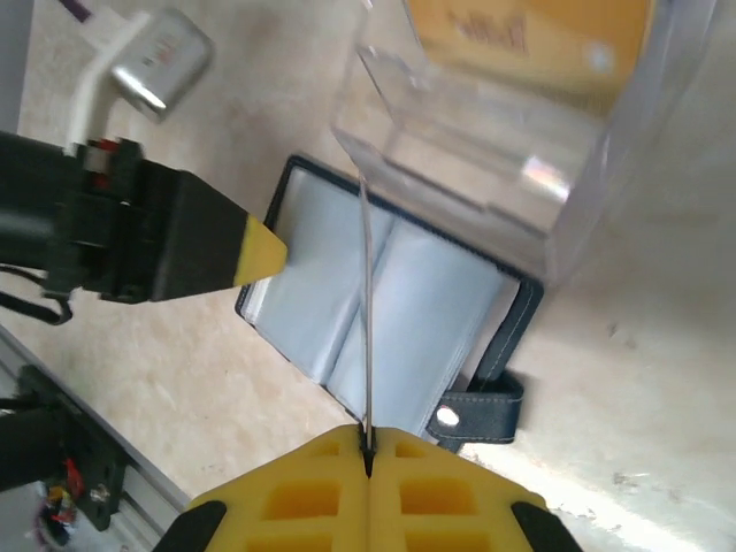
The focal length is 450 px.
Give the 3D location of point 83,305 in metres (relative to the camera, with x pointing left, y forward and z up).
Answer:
(0.255, 0.401, -0.022)

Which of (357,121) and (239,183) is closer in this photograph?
(357,121)

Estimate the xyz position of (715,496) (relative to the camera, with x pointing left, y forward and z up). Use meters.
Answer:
(-0.117, 0.151, -0.073)

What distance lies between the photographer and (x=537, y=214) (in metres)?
0.185

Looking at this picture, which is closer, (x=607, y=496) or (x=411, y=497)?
(x=411, y=497)

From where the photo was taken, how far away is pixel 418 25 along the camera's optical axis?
17.4cm

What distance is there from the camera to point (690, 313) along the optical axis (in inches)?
6.13

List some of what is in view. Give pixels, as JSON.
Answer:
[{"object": "thin credit card", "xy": [366, 299]}]

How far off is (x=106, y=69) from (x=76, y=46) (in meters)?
0.319

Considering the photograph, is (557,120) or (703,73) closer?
(703,73)

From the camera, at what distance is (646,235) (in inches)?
6.43

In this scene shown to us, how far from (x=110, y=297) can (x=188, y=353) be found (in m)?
0.128

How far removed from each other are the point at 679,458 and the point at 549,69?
14.1 centimetres

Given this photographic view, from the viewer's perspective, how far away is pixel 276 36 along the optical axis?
0.272m

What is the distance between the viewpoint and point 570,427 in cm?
17.7

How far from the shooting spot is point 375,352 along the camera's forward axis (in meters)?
0.215

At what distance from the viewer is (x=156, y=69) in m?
0.192

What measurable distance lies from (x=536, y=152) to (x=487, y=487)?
154 millimetres
